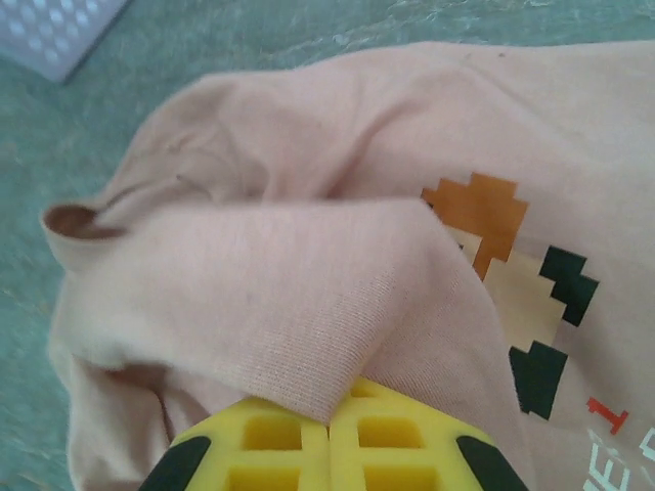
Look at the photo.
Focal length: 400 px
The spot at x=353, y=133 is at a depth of 21 cm.
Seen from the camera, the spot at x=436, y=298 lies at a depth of 10 cm.
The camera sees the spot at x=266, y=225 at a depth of 10 cm.
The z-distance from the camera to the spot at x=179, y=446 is 6 cm.
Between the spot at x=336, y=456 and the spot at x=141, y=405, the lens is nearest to the spot at x=336, y=456.
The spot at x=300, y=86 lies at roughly 25 cm from the camera.
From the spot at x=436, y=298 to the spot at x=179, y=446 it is 6 cm.
